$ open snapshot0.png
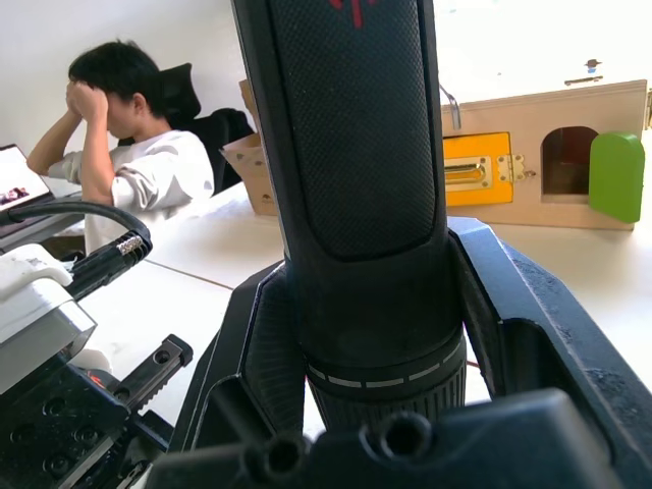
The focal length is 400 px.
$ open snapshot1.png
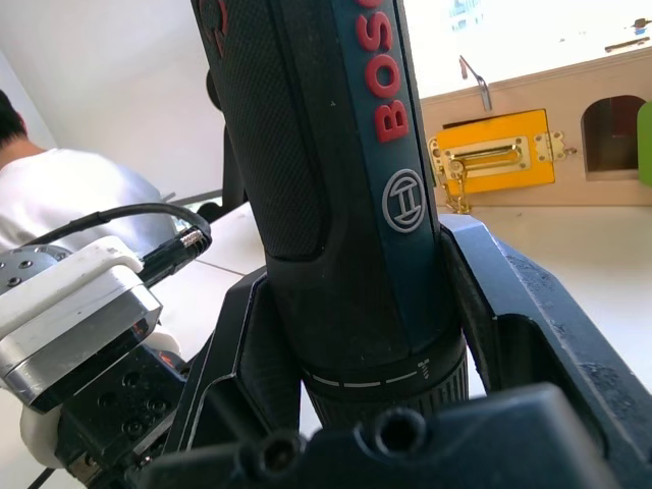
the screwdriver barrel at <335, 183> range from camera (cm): 6
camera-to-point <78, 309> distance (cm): 11
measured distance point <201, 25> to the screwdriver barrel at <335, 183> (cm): 3
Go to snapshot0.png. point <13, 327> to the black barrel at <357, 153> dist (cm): 9
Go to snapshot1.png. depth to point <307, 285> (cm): 7
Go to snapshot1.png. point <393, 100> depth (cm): 6
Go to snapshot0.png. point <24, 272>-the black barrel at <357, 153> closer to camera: black barrel at <357, 153>
